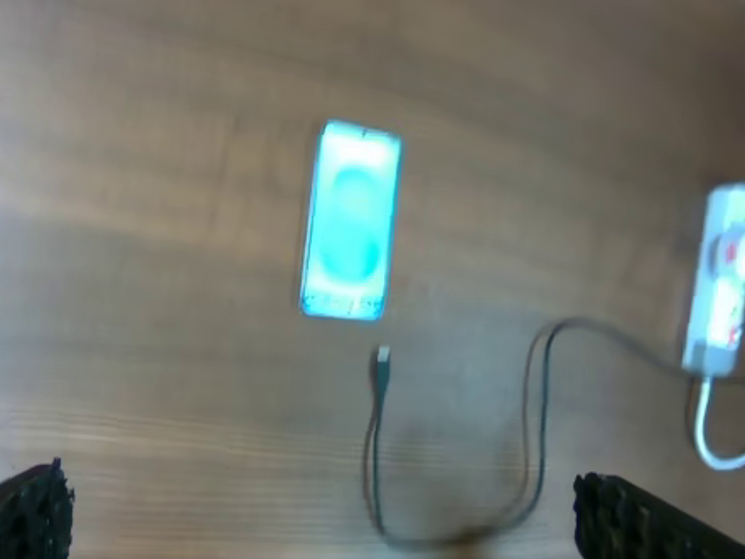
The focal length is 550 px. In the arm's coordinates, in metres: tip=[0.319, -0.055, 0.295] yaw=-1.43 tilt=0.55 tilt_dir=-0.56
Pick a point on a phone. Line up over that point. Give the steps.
Phone: at (351, 223)
Spot straight below the gripper: (167, 332)
Gap right in the image ≈ 0.139 m
Gap up in the image ≈ 0.083 m
Image right, in the arm's axes = (cos(yaw), sin(yaw)) = (cos(-1.43), sin(-1.43)) = (0.140, -0.990)
Image up, in the arm's axes = (-sin(yaw), cos(yaw)) = (0.990, 0.140)
Move = gap right × image right + gap up × image up = 0.139 × (0.140, -0.990) + 0.083 × (0.990, 0.140) = (0.102, -0.126) m
Goal = tip + move = (0.319, -0.055) + (0.102, -0.126) = (0.421, -0.181) m
Distance to move = √(0.102² + (-0.126)²) = 0.162 m
Lined up already (within 0.02 m)? 0.162 ≥ 0.02, so no
